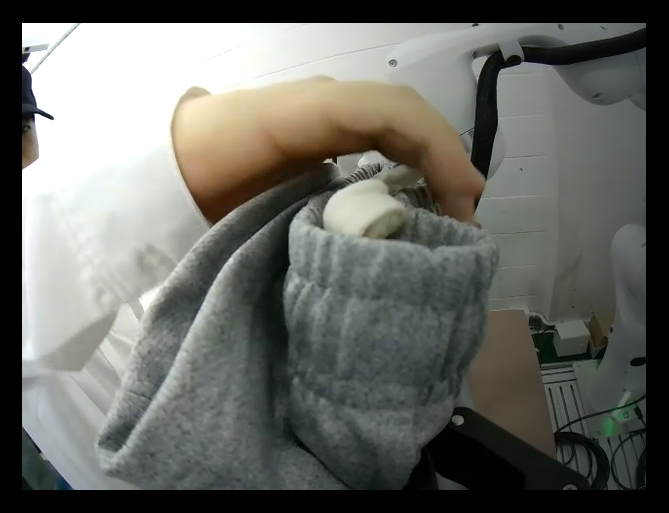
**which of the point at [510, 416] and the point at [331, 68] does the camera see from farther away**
The point at [331, 68]

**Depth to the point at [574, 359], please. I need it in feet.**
Around 4.4 ft

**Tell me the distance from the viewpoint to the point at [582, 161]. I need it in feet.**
Around 4.3 ft

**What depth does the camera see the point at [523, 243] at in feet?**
Around 5.4 ft

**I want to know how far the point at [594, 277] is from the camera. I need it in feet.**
Around 4.9 ft

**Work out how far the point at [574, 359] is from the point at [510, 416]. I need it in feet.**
Around 3.9 ft

